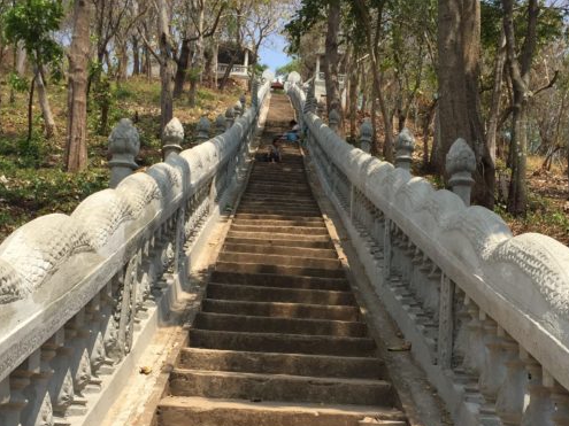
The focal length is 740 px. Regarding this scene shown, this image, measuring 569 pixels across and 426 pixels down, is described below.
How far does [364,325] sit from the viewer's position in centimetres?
581

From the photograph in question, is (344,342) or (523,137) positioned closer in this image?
(344,342)

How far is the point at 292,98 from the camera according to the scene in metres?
36.0

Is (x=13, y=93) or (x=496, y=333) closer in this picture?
(x=496, y=333)

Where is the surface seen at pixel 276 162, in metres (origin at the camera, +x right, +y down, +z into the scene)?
(-0.19, -1.17, 16.98)

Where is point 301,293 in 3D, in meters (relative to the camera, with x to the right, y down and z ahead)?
(0.15, 0.72, 6.56)

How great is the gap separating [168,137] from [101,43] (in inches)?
897

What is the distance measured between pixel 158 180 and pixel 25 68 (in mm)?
32097

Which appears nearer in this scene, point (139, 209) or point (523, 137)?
point (139, 209)

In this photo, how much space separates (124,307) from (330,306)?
2153 millimetres

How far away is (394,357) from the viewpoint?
17.2 feet

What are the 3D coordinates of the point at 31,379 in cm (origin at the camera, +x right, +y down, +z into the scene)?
(-104, 69, 305)

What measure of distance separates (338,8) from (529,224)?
803 centimetres

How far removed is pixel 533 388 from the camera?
10.1ft

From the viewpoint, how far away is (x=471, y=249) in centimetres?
385

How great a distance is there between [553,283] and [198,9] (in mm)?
29251

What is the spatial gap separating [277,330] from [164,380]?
137 cm

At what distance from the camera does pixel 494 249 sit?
11.6ft

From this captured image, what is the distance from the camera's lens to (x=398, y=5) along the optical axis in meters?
21.1

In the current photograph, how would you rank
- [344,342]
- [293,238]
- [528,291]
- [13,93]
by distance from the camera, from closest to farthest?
[528,291] → [344,342] → [293,238] → [13,93]

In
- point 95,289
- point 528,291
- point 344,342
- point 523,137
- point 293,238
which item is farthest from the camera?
point 523,137

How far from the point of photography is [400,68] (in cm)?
2364

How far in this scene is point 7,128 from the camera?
2042 centimetres
